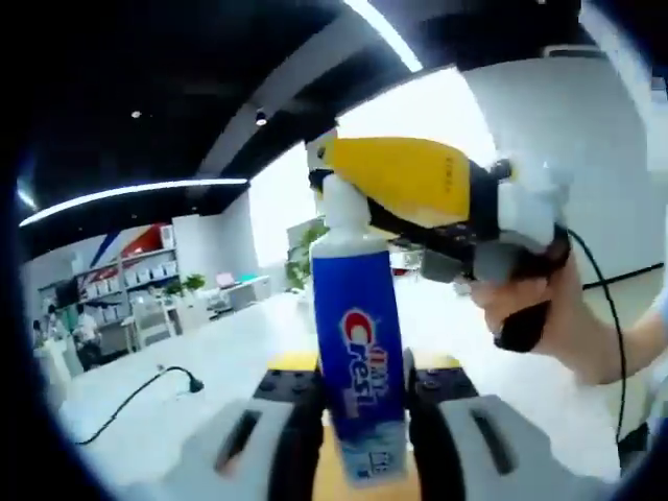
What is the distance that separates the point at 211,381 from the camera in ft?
1.052

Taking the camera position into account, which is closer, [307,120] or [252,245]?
[307,120]

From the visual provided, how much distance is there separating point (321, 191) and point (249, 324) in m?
0.788

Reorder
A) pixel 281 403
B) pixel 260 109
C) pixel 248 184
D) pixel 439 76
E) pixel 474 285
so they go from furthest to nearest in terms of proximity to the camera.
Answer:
pixel 248 184 > pixel 260 109 > pixel 439 76 > pixel 474 285 > pixel 281 403

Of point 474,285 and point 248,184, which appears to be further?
point 248,184

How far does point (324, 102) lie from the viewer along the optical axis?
8.010ft

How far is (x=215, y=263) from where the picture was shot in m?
4.542

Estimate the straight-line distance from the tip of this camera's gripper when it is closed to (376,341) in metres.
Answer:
0.053

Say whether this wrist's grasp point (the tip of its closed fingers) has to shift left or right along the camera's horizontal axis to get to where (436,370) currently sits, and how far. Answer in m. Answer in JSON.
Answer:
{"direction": "right", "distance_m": 0.036}

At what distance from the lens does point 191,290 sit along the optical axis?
258.4cm

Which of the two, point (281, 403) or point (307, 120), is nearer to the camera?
point (281, 403)

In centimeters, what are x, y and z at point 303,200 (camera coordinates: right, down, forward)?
(-80.5, -86.5, 323.8)

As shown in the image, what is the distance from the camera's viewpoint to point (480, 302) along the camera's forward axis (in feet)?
0.406

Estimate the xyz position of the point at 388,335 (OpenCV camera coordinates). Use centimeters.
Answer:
(1.2, 2.9, 7.7)

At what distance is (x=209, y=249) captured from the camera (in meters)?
4.484

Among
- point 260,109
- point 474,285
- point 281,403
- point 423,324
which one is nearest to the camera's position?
point 281,403

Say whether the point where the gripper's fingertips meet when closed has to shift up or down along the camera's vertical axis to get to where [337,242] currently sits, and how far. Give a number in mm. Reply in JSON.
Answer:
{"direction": "up", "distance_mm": 55}

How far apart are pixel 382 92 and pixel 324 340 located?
305.0cm

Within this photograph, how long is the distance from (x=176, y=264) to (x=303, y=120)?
404.4cm

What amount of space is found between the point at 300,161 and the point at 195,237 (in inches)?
130.30

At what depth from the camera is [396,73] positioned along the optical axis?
1984mm

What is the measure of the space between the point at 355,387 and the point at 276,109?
3147 mm

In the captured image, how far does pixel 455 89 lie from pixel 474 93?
23.1cm

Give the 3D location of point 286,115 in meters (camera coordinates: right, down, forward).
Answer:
(-0.977, -2.005, 2.529)

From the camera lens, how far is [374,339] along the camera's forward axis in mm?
76

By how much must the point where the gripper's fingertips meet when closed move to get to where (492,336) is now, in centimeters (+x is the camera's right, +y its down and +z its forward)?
(22.8, 8.1, 17.2)

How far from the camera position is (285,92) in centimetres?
201.5
